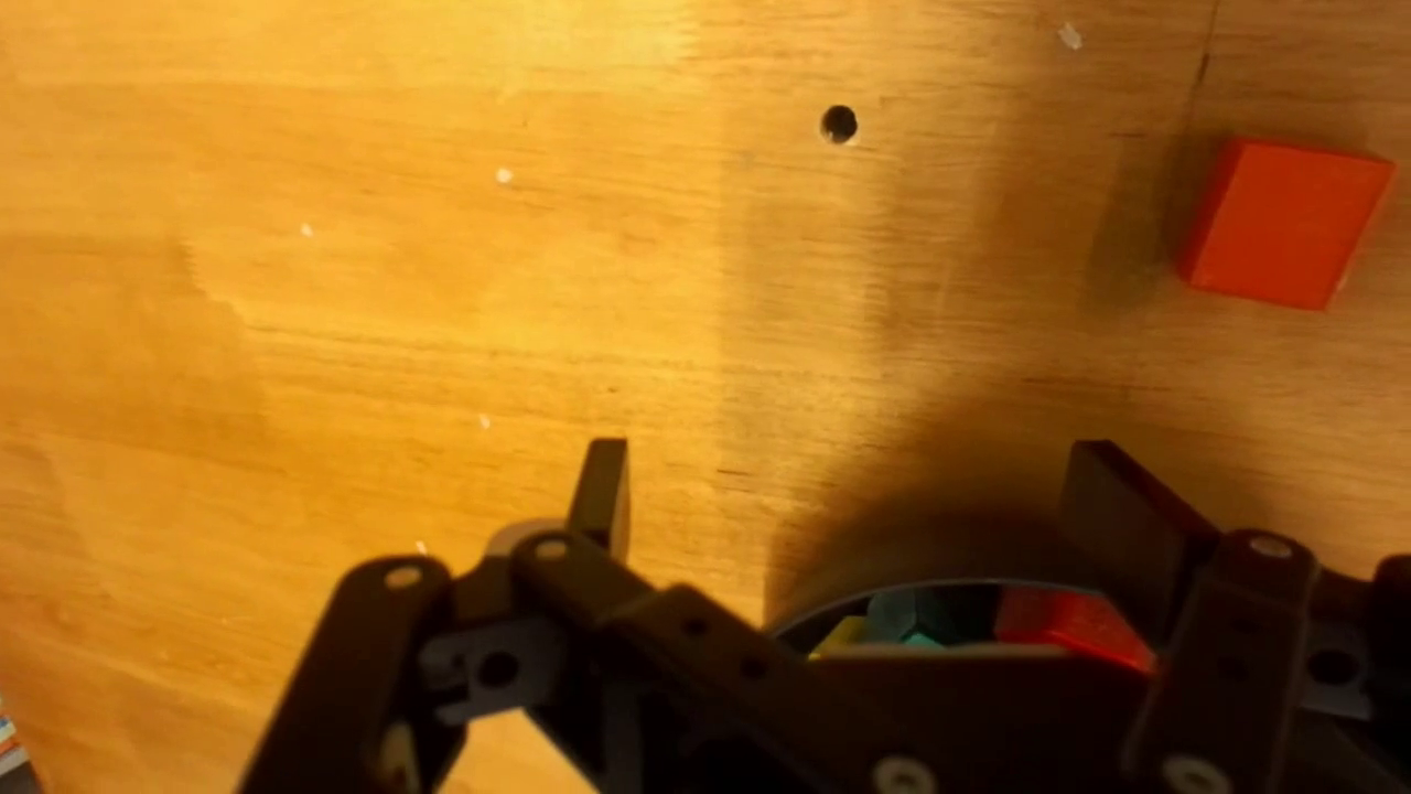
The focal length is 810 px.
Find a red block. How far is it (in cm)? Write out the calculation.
Location: (1291, 202)
Edge pixels: (1270, 302), (1301, 148)
Size in pixels = √((1301 − 1270)² + (302 − 148)²) = 157 px
True size ≈ 3.2 cm
Depth = focal length × true size / size in pixels = 810 × 3.2 / 157 = 16.5 cm
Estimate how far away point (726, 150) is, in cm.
22.0
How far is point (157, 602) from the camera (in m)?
0.408
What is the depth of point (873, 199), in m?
0.213
